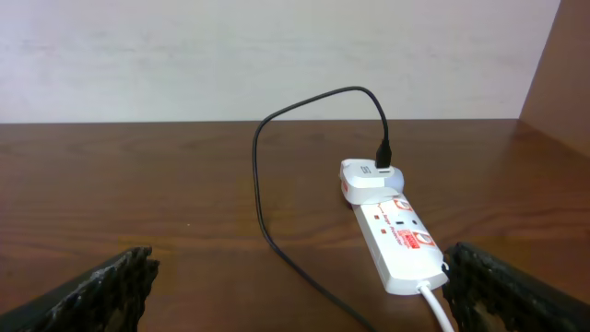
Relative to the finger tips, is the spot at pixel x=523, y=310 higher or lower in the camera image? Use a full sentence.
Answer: In the camera image, the spot at pixel x=523, y=310 appears lower than the finger tips.
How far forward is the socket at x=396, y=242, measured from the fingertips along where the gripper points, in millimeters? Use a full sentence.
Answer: Moving straight along its axis, the tool tip reaches the level of the socket at x=396, y=242 after 168 mm.
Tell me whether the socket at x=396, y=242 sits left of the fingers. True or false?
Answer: false
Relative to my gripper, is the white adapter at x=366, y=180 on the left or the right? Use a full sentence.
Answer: To line up with the white adapter at x=366, y=180, the gripper must shift right.
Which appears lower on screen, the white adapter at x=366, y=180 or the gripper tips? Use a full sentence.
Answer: In the camera image, the gripper tips appear lower than the white adapter at x=366, y=180.
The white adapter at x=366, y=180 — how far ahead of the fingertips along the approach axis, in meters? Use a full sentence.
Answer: The approach-axis offset between the TCP and the white adapter at x=366, y=180 is 0.232 m.
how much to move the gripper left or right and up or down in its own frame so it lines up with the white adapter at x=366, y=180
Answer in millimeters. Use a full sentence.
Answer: To line the gripper up with the white adapter at x=366, y=180 in its own frame, it should move 83 mm to the right and 87 mm down.
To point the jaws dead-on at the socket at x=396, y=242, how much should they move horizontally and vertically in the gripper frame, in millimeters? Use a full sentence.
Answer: To center the socket at x=396, y=242 on the tool axis, the gripper moves 103 mm to the right and 123 mm down.
